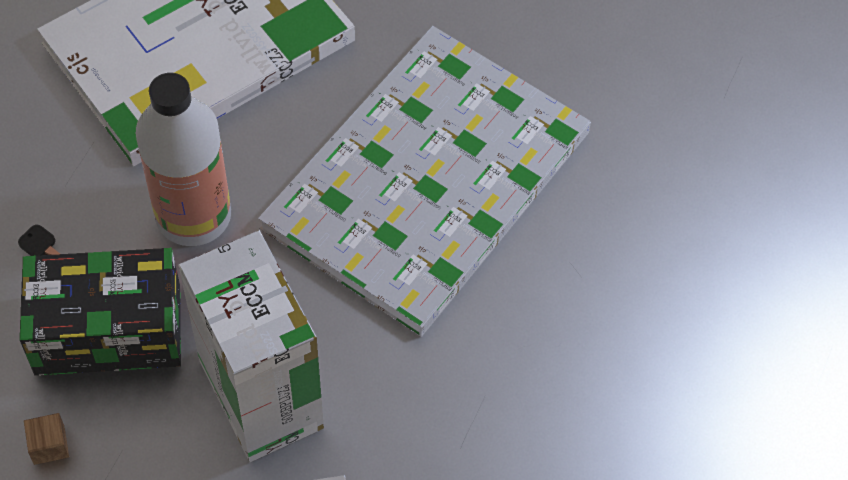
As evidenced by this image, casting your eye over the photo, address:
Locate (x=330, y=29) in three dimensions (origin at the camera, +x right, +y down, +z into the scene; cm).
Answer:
(-8.1, -18.1, 149.1)

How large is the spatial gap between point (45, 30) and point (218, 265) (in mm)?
378

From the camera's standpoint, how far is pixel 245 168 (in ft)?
4.743

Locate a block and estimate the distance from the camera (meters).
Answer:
[46,438], 1.295 meters

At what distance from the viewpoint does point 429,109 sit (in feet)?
4.778

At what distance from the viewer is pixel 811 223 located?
1430mm

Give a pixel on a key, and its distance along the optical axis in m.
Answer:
(37, 241), 1.404 m

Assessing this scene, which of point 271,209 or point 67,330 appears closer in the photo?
point 67,330

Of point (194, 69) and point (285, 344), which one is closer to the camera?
point (285, 344)

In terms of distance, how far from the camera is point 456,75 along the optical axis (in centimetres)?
147.4

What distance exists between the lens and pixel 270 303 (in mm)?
1204

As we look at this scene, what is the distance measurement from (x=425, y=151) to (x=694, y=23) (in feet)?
0.921

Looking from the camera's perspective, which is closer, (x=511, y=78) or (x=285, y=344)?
(x=285, y=344)

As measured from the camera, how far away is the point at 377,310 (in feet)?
4.538

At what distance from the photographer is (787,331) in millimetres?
1381

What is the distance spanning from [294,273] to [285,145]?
0.123 metres

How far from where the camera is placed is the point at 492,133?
1446 millimetres

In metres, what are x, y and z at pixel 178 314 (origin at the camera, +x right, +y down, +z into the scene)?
(-0.193, 0.059, 1.359)

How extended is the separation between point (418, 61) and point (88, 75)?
0.280 metres
